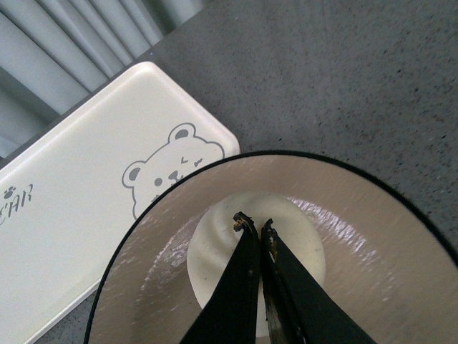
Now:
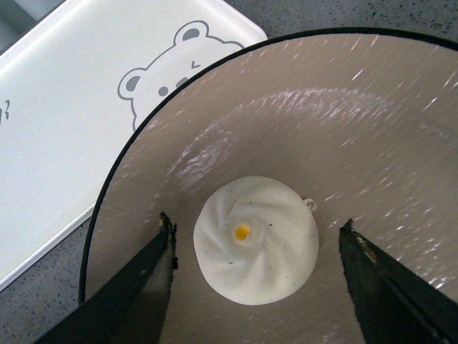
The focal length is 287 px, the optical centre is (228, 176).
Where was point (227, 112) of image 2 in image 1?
[202, 211]
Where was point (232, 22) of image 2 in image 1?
[213, 127]
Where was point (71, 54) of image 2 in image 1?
[86, 146]
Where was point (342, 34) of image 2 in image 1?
[281, 158]
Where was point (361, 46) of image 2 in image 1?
[294, 168]
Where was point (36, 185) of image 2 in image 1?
[50, 261]
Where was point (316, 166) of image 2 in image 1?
hidden
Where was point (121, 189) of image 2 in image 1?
[119, 274]
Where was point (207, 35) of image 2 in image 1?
[194, 135]
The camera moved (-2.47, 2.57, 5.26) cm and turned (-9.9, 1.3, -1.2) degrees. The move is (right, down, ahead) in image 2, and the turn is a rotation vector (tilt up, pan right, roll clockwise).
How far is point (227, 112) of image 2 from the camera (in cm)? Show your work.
Match in image 1: (202, 211)
Lens distortion: small
Corrected for the turn = (202, 211) rotated by (9.9, -1.3, 1.2) degrees = (195, 161)
Parallax in y = 161 - 112 = 49 px
Pixels from centre = 161 - 176 = -15 px
Depth = (focal length * move down - pixels from centre * move ahead) / parallax = (287 * 2.57 - (-15) * 5.26) / 49 = (737.59 - (-78.9)) / 49 = 816.49 / 49 = 16.7 cm
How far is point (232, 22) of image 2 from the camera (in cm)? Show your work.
Match in image 1: (213, 127)
Lens distortion: small
Corrected for the turn = (213, 127) rotated by (9.9, -1.3, 1.2) degrees = (207, 73)
Parallax in y = 73 - 22 = 51 px
Pixels from centre = 73 - 176 = -103 px
Depth = (focal length * move down - pixels from centre * move ahead) / parallax = (287 * 2.57 - (-103) * 5.26) / 51 = (737.59 - (-541.78)) / 51 = 1279.37 / 51 = 25.1 cm
